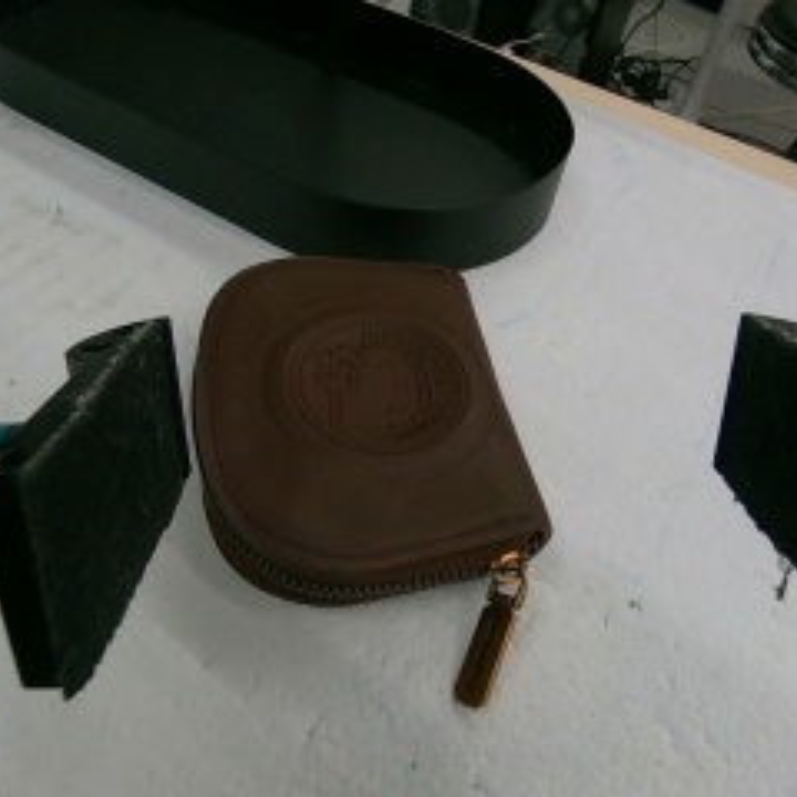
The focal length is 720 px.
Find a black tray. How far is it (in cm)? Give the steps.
Position in the image: (353, 131)
Endpoints: (11, 106), (567, 144)
Size in pixels = √((567 - 11)² + (144 - 106)²) = 557 px
Physical size ≈ 23.9 cm
Depth = focal length × physical size / size in pixels = 720 × 23.9 / 557 = 30.9 cm
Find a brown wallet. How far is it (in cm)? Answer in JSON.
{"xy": [373, 499], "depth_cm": 17.1}
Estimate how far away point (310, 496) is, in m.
0.169
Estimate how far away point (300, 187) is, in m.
0.248
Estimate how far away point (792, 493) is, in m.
0.094
